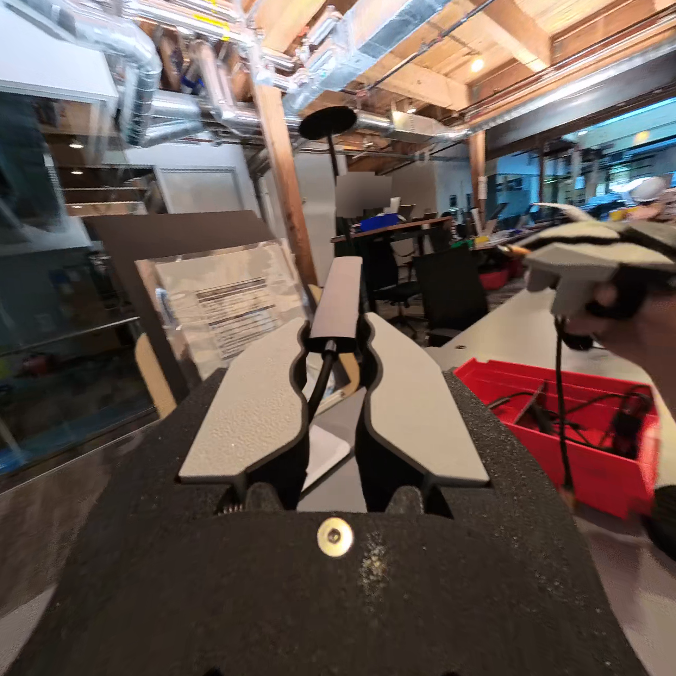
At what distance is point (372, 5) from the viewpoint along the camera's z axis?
2.14 m

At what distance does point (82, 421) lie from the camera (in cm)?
271.2

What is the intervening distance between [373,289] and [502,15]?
11.646 ft

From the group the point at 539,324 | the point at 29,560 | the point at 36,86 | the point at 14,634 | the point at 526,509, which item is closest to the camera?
the point at 526,509

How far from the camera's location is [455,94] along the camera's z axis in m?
4.99

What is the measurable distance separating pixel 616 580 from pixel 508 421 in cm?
28.3

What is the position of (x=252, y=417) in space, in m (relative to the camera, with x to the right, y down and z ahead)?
(-0.023, 0.021, 0.076)

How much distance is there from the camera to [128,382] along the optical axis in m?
3.60

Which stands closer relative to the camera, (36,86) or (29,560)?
(29,560)

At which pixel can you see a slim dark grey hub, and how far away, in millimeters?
(338,296), 144 millimeters

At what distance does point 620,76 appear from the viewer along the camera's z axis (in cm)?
416.6

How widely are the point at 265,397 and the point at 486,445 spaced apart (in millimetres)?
60

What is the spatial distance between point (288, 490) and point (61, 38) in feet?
10.06

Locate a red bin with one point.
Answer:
(570, 439)

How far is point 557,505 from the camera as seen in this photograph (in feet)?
0.19

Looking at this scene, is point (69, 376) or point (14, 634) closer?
point (14, 634)

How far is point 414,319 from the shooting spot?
3451 millimetres

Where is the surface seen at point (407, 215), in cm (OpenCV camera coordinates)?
(71.9, -126.2, 291.8)

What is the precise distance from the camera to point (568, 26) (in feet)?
13.29
